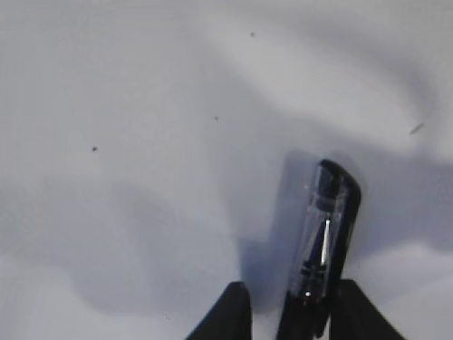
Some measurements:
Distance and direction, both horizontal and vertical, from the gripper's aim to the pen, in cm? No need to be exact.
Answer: 1 cm to the right and 3 cm up.
